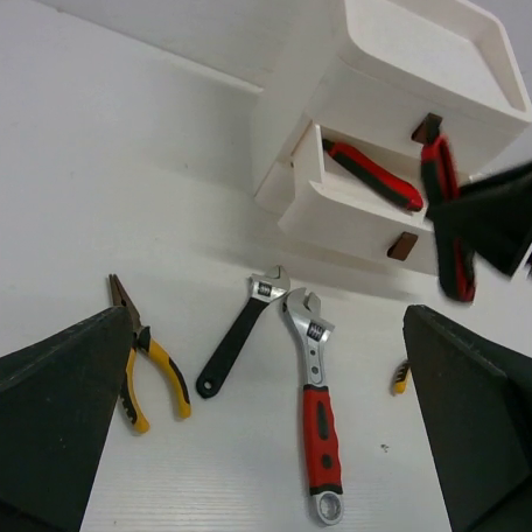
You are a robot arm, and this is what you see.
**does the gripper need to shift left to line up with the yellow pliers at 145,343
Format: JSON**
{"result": true}

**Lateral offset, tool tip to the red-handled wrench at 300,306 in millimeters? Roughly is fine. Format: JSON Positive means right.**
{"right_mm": 25}

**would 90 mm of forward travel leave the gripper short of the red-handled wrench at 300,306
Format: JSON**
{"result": true}

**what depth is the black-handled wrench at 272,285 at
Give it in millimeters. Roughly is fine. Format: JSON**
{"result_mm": 540}

